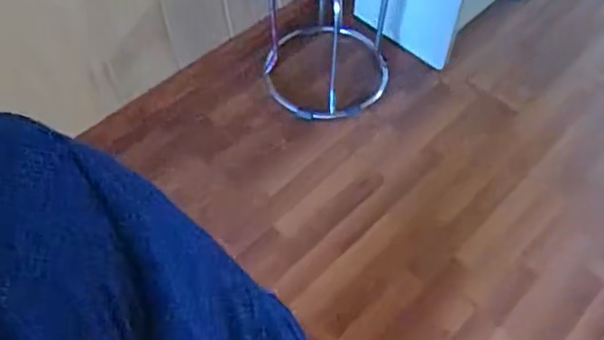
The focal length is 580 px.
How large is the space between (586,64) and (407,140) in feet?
1.996

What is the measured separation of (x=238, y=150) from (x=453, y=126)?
2.090 feet

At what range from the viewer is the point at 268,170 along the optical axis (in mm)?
1696

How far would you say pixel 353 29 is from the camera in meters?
1.809

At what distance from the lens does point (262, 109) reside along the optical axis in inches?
69.39

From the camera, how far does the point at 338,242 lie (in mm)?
1525

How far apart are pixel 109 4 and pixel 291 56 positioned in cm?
58.8

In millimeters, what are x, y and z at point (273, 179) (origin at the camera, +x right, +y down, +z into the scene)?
(-78, 26, 1673)

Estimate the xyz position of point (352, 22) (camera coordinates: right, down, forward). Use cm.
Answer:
(15.9, -45.3, 179.6)

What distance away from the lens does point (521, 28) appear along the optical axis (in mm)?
1807

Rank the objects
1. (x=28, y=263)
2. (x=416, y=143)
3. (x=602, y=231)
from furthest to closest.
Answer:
(x=416, y=143)
(x=602, y=231)
(x=28, y=263)

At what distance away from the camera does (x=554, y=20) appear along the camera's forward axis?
5.898ft

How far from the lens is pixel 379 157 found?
1.615m

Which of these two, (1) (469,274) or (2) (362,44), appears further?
(2) (362,44)

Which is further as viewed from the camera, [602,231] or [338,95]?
[338,95]

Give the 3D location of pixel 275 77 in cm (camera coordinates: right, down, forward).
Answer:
(-7.6, -28.0, 176.6)

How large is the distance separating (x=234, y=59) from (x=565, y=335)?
1.174m

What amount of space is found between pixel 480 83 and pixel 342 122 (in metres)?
0.456

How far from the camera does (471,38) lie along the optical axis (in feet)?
5.985

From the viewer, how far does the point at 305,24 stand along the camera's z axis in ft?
6.122

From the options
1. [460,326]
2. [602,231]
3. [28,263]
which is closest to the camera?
[28,263]

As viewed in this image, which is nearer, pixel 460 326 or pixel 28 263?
pixel 28 263

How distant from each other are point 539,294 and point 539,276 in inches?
1.98
